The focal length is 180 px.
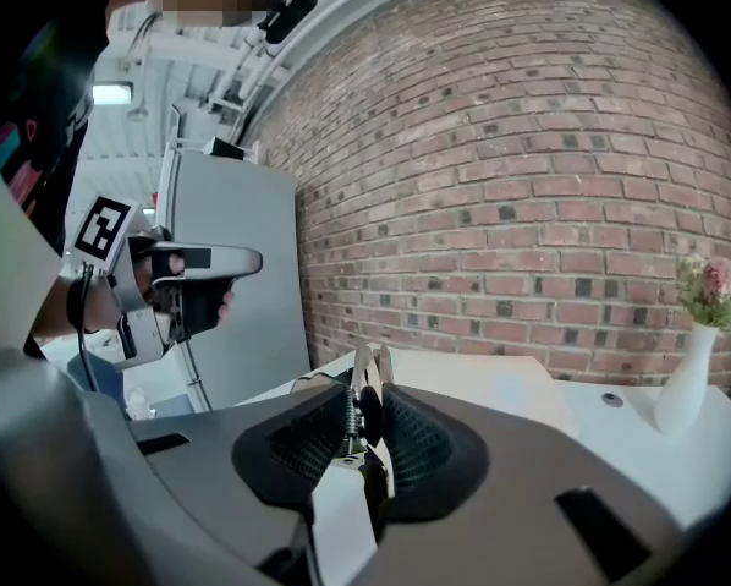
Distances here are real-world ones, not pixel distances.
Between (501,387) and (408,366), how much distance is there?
196 millimetres

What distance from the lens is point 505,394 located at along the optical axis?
0.26m

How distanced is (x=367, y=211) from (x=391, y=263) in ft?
0.72

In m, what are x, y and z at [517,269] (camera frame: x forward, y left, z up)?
(0.382, -0.377, 0.057)

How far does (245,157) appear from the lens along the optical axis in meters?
1.04

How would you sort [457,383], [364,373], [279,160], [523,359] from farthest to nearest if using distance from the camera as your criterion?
[279,160] > [523,359] > [457,383] > [364,373]

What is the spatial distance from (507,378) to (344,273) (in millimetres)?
651

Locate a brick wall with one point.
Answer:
(556,162)

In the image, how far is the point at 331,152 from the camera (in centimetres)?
70.9

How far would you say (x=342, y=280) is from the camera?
77.8cm

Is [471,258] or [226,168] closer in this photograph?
[471,258]

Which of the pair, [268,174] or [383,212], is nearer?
[383,212]

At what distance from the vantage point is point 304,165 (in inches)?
33.21

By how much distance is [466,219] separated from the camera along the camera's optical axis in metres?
0.44

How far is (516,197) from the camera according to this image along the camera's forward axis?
13.84 inches

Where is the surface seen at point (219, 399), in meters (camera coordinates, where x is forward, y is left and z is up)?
(0.568, 0.589, -0.433)

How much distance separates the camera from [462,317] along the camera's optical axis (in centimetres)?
48.9

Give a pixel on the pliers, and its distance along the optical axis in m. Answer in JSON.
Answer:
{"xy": [368, 373], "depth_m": 0.102}

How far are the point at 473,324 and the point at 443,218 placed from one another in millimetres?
311
